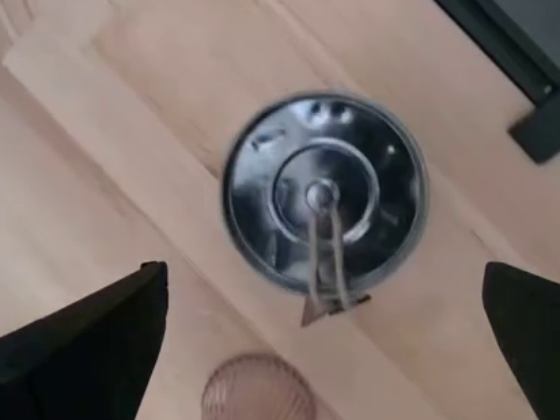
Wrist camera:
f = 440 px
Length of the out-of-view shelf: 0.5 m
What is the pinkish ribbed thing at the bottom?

It looks like a ribbed glass holder or cup, partly cut off by the photo's edge.

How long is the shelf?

The shelf is 0.5 m long.

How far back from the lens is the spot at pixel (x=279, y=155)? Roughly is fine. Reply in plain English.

16 cm or so.

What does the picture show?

Several objects rest on a pale wooden surface between two dark gripper fingers, seen from above.

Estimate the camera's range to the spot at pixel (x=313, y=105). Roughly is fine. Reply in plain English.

About 16 cm from the camera.

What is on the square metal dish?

The metal dish is round, not square, and a pale string-like loop lies across it.

